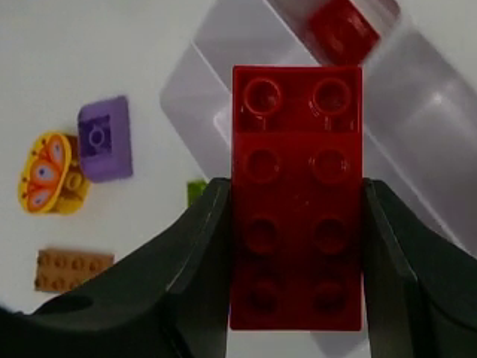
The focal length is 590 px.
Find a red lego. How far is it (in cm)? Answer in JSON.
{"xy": [295, 115], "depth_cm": 14.0}
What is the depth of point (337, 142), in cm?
13.8
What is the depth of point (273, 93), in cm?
14.0
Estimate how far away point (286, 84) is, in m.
0.140
